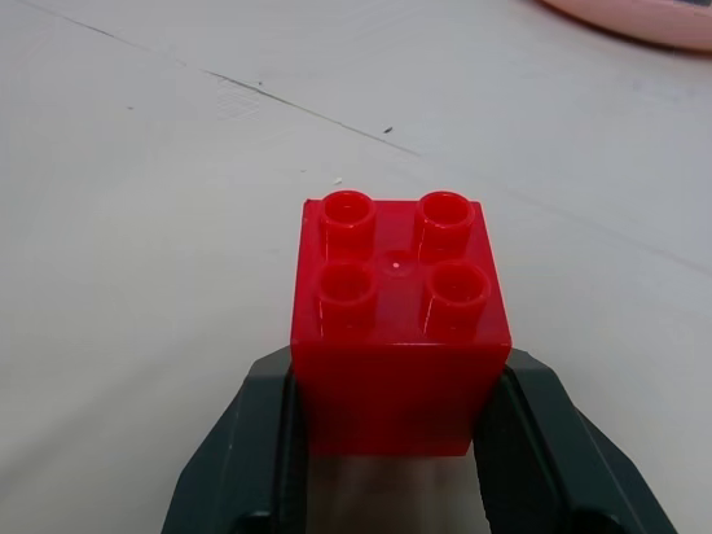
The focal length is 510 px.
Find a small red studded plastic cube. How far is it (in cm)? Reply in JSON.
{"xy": [400, 340], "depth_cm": 7.0}
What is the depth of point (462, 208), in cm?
8.4
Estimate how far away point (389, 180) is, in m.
0.168
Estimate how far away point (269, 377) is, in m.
0.076
